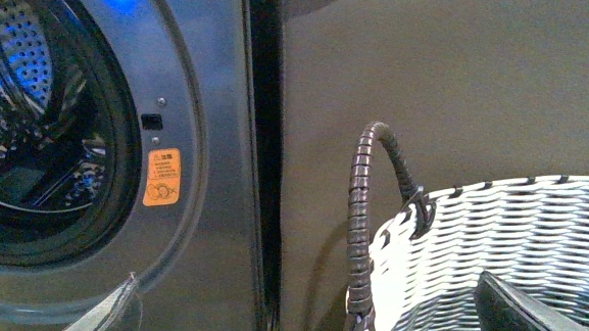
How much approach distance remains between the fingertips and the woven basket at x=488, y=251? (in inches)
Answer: 8.7 inches
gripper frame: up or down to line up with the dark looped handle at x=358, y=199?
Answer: Down
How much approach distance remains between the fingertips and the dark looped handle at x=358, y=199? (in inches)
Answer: 3.9 inches
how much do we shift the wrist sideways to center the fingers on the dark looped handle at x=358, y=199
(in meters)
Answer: Right: 0.038 meters
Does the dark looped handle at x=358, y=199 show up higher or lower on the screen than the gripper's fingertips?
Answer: Higher
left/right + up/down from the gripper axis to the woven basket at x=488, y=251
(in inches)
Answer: Right: 7.8 inches / down: 6.4 inches
